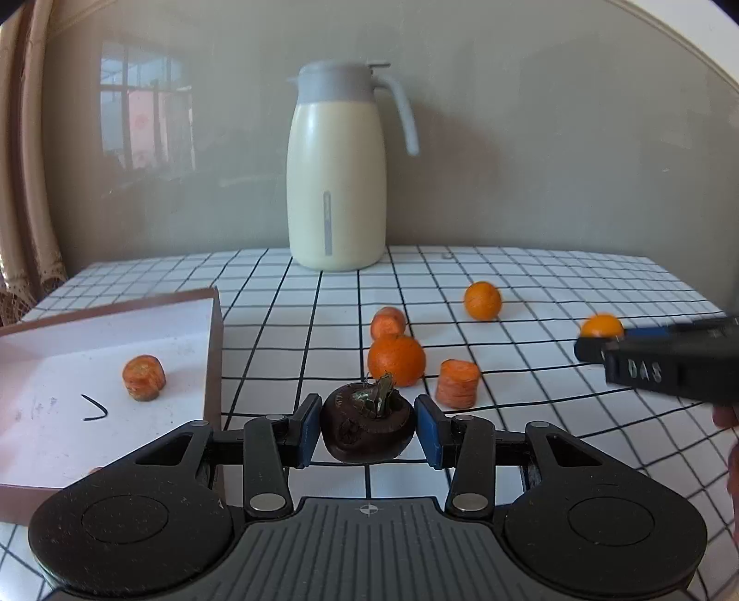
> Would the grey lid @ column 336, row 85 take up less of the picture if it were relocated to the dried stem @ column 379, row 399's position?
No
> If a short strip of tape had to go all the way around its width, which is it more likely to reach around, the dried stem @ column 379, row 399 or the grey lid @ column 336, row 85?
The dried stem
> With the grey lid @ column 336, row 85 in the right hand and the dried stem @ column 379, row 399 in the left, each pinched across its width, which hand has the larger gap between its fingers, left arm or right arm?
Right arm
> If the camera's view of one object were obstructed by the other after lining them up, which would be doing the obstructing, the grey lid @ column 336, row 85 or the dried stem @ column 379, row 399?
The dried stem
